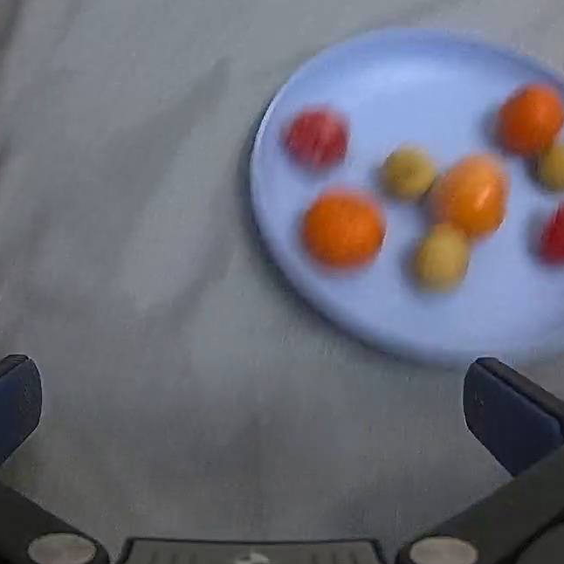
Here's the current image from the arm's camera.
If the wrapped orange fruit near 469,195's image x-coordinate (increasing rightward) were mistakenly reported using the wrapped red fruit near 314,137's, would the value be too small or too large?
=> too small
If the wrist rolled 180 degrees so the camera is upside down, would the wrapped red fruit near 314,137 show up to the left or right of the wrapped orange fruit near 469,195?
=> right
